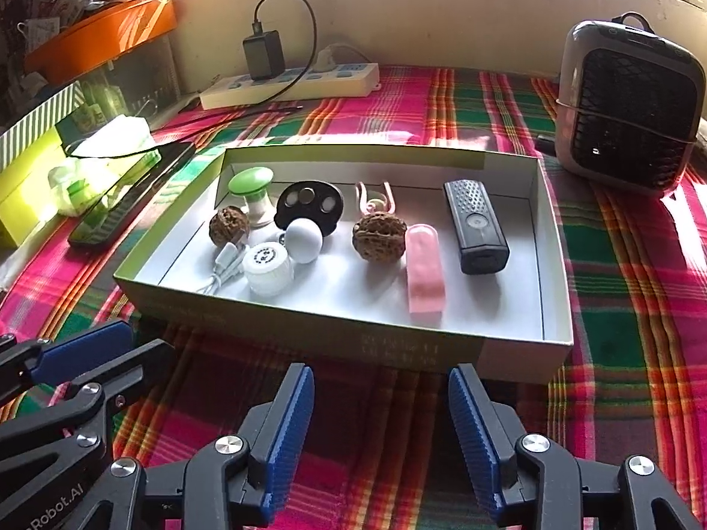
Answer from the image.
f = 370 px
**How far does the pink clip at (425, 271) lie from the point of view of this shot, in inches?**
7.0

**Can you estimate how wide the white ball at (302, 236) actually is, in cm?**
2.2

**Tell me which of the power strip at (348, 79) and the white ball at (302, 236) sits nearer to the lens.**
white ball

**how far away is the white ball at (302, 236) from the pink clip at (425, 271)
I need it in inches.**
2.9

